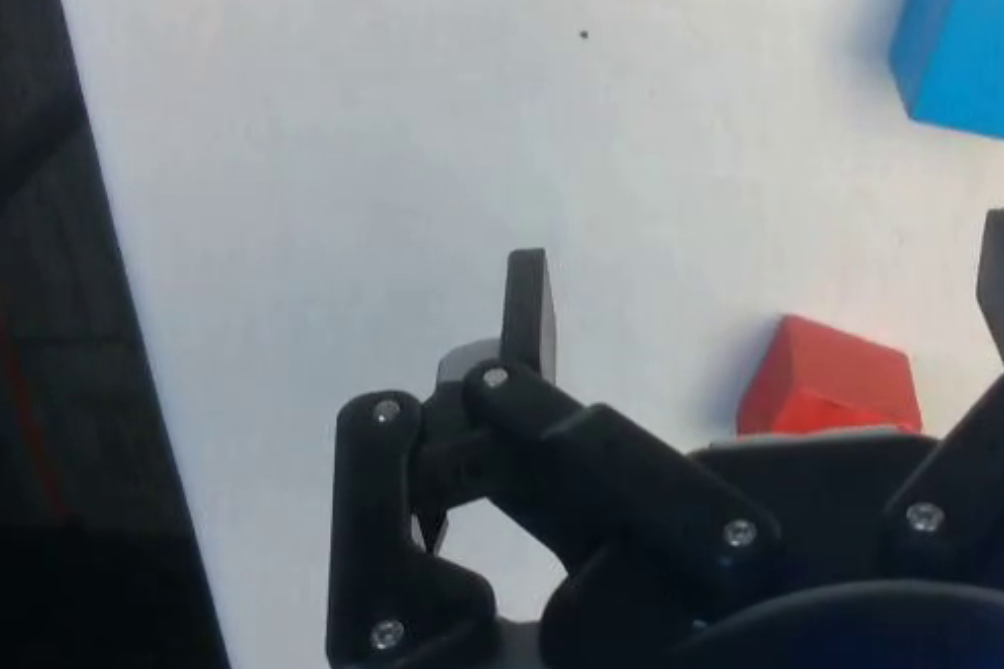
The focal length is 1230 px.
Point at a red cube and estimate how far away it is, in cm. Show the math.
Position in the image: (828, 380)
Edge pixels: (754, 376), (912, 372)
Apparent span = sqrt((912 - 754)^2 + (376 - 372)^2) = 158 px
Actual span ≈ 5.8 cm
Depth = focal length * actual span / apparent span = 1230 * 5.8 / 158 = 45.2 cm
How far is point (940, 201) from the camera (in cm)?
42.8
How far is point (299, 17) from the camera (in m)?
0.40
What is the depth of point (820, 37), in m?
0.40
